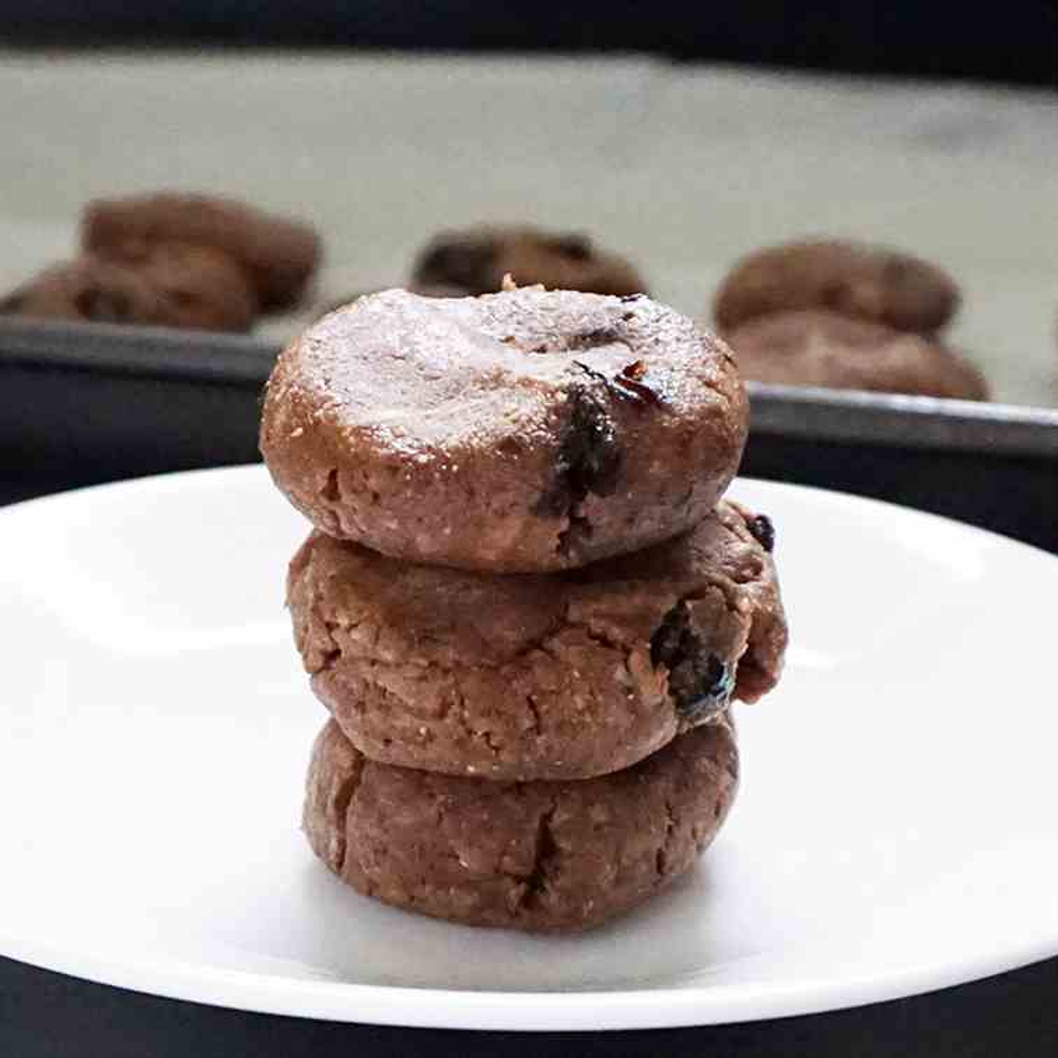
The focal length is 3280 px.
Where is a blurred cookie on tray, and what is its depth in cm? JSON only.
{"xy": [851, 357], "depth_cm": 54.9}
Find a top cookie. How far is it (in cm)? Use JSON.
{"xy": [504, 427], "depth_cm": 34.4}
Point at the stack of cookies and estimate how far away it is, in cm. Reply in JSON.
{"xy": [519, 595], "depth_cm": 35.6}
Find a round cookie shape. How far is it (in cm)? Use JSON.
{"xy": [539, 650], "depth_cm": 35.4}
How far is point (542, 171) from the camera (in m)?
0.596
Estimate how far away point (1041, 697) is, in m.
0.393
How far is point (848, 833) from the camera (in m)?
0.378
